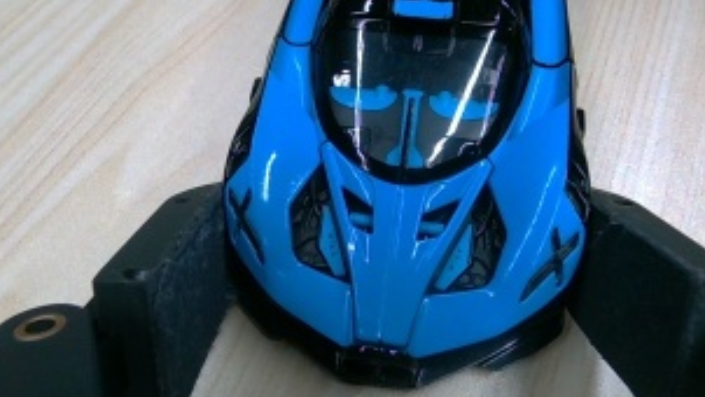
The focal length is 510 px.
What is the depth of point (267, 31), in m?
0.145
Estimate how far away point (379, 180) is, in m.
0.084
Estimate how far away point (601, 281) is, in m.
0.080
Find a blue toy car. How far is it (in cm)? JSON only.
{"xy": [407, 190], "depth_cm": 8.3}
